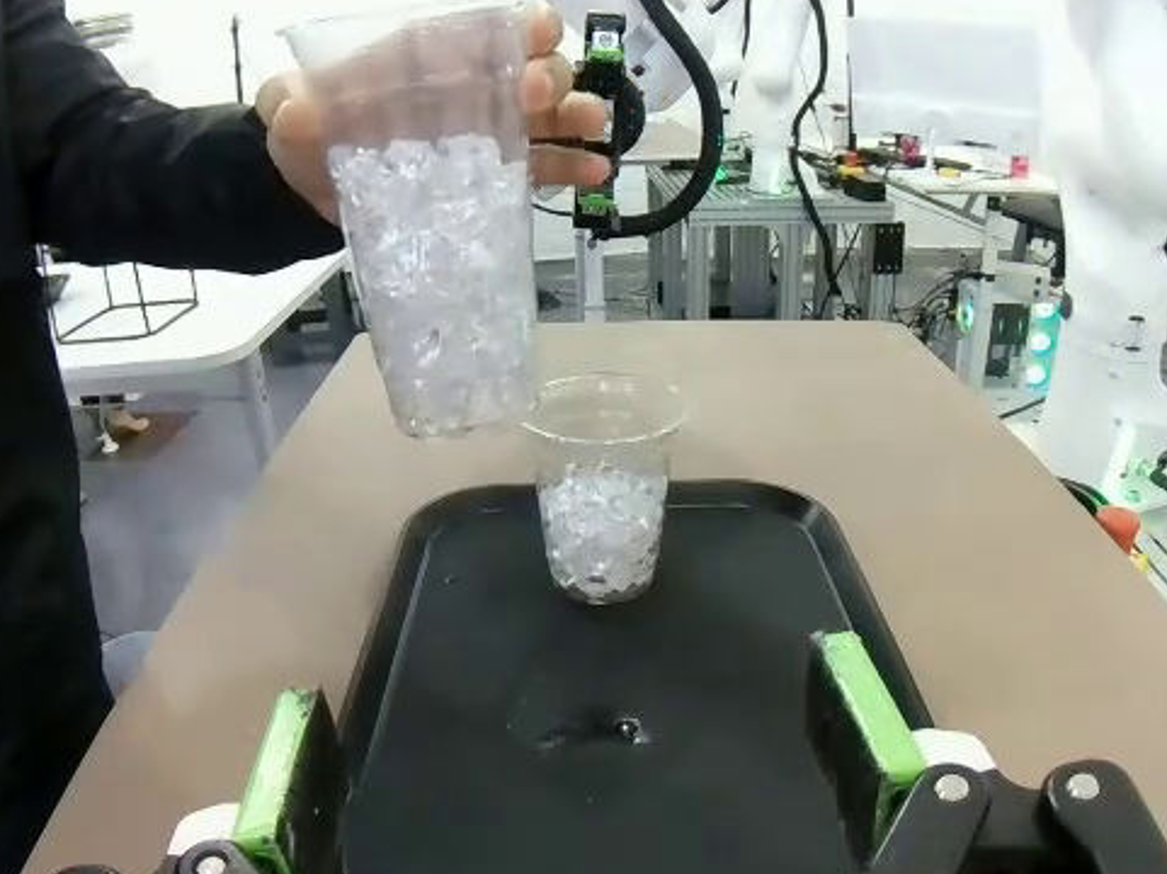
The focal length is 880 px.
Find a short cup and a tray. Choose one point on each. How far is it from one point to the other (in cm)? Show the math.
Short cup: pixel (600, 494), depth ~ 43.3 cm
Tray: pixel (741, 790), depth ~ 34.6 cm
Gap across the image ~ 13.3 cm
Depth gap = 43.3 - 34.6 = 8.7 cm
Total distance = sqrt(gap across the image**2 + depth gap**2) = sqrt(13.3**2 + 8.7**2) = 15.9 cm
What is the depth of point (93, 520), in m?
2.388
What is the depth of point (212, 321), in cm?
96.6
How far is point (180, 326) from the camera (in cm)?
95.8
